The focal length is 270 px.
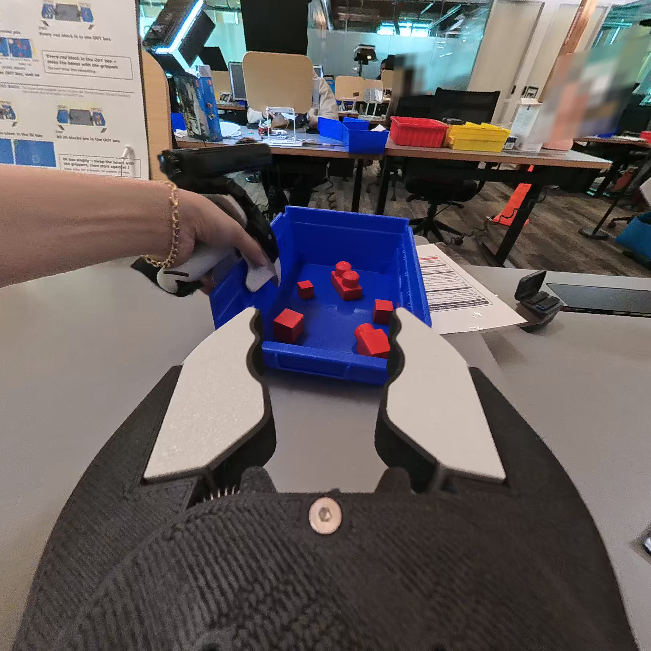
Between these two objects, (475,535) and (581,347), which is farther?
(581,347)

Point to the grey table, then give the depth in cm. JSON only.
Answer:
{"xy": [88, 352], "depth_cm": 33.5}

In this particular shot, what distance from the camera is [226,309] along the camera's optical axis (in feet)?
0.95

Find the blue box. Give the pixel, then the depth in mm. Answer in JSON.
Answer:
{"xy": [347, 229], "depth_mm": 478}

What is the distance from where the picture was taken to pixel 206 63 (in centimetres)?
306.8

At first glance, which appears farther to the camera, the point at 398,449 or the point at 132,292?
the point at 132,292

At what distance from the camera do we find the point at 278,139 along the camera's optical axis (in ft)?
5.38

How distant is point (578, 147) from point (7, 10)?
555.6 centimetres

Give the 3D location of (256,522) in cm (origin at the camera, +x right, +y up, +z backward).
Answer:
(-1.2, -3.5, -4.9)

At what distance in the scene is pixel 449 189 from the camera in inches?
76.13

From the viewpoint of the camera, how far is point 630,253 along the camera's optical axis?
94.30 inches

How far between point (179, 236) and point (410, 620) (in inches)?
10.07

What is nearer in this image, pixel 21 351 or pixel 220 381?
pixel 220 381

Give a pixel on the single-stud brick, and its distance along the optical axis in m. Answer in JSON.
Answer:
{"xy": [373, 340], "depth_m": 0.329}

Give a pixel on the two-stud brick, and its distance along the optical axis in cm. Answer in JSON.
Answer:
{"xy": [347, 281], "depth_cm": 42.8}

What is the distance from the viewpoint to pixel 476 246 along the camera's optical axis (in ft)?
7.92

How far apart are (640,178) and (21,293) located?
5.00m

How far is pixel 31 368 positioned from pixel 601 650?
1.530ft

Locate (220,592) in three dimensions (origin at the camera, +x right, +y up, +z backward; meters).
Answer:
(-0.016, -0.040, -0.041)

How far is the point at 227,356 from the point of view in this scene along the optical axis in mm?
94

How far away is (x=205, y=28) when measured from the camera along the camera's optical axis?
4.024ft
